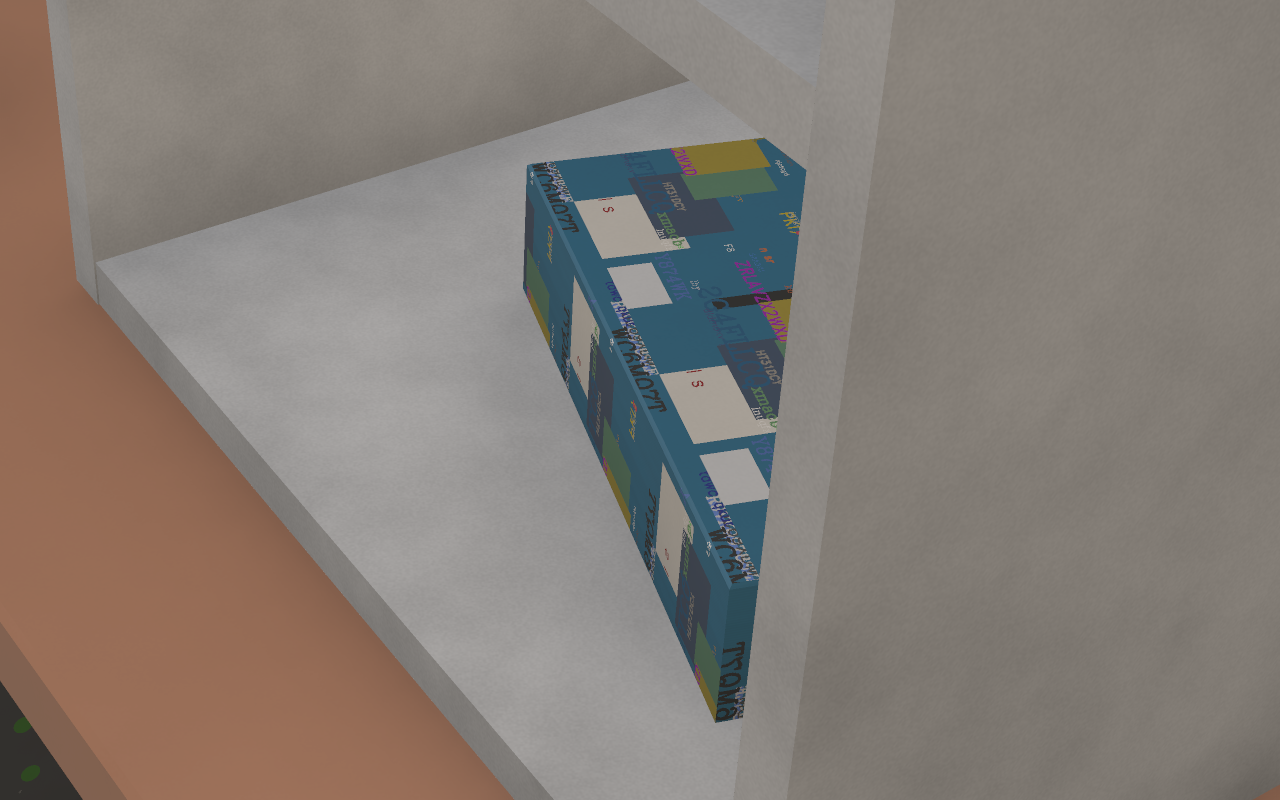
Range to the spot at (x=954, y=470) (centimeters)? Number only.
36.4
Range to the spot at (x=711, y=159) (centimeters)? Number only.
58.7
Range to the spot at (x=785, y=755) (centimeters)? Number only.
38.4
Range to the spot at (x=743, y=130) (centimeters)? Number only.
67.2
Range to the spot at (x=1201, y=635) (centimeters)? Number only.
44.3
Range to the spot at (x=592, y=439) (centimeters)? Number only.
55.5
